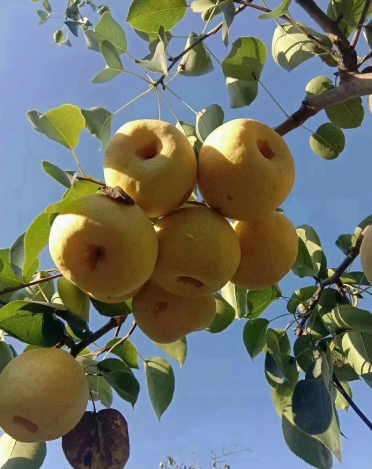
width of the yellow pear @ x=103, y=245 in scene:
3.1 inches
the dark green leaf @ x=159, y=384 range from camera:
26.4 inches
distance the pear cluster @ x=178, y=227 to the dark green leaf @ x=159, y=384:
9.4 inches
width of the pear cluster in scene:
7.6 inches
lens-to-yellow pear @ x=103, y=245 distance:
18.1 inches
